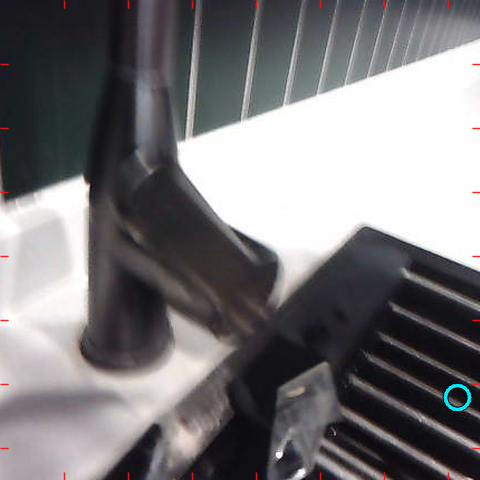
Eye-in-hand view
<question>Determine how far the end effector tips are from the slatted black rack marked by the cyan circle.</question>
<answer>approx. 33.2 centimetres</answer>
